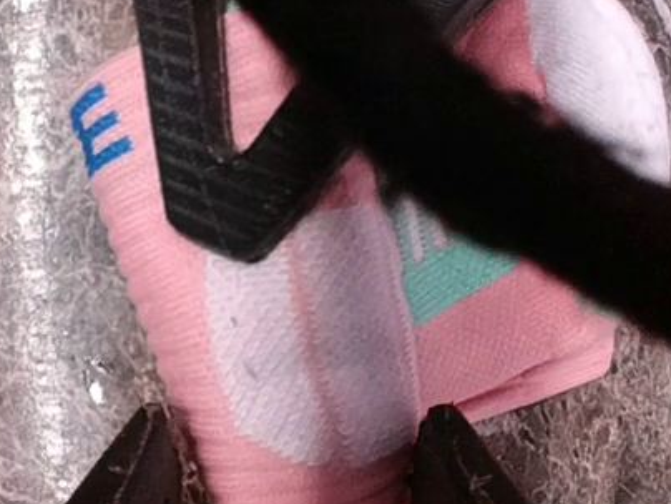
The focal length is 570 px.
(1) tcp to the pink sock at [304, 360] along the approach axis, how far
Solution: 7 mm
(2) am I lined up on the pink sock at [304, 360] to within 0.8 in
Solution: Yes
